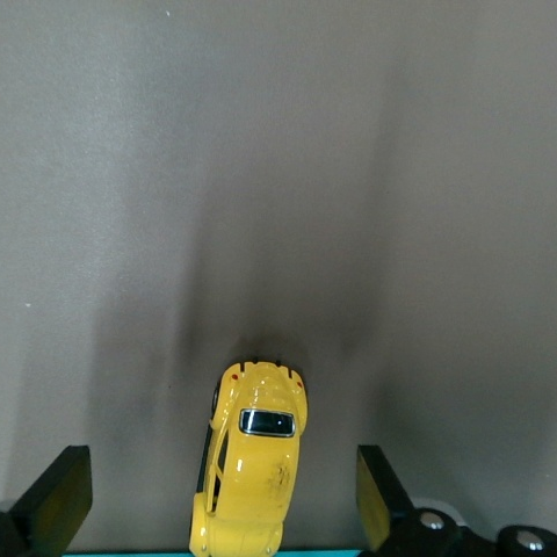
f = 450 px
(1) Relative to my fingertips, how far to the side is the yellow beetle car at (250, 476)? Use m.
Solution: 0.009m right
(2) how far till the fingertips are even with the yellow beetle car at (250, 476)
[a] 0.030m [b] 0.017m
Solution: [a] 0.030m
